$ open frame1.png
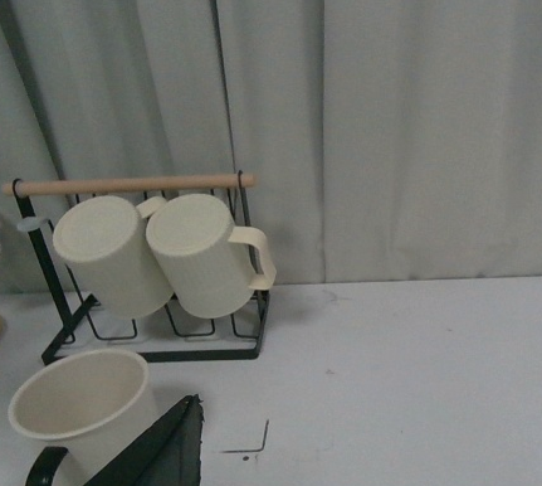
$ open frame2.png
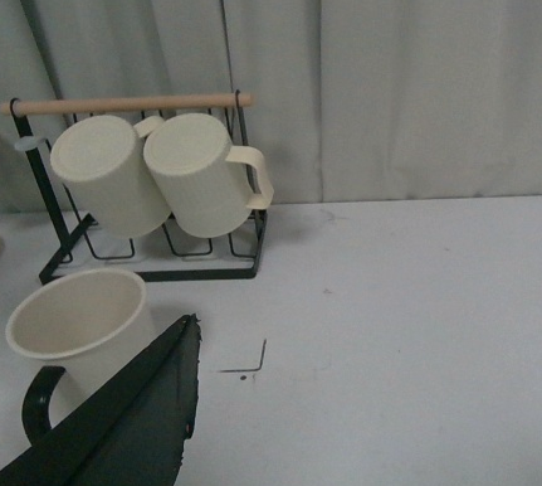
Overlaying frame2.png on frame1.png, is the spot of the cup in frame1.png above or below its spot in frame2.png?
below
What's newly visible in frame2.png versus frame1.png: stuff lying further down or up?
down
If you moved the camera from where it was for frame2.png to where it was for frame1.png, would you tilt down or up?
up
